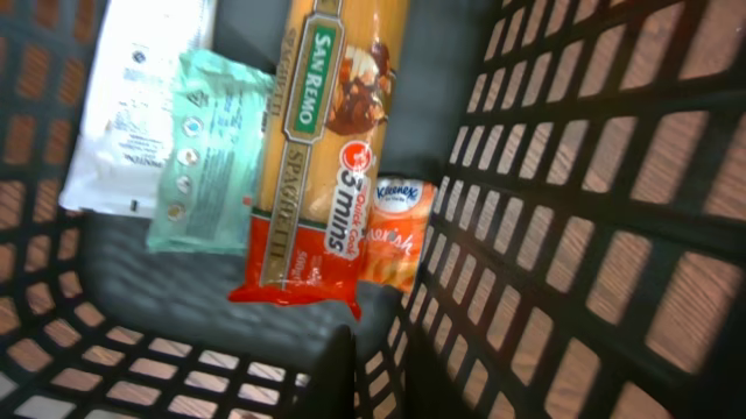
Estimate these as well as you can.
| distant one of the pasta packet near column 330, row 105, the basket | the pasta packet |
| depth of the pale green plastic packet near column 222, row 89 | 0.233 meters |
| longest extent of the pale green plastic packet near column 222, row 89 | 0.124 meters |
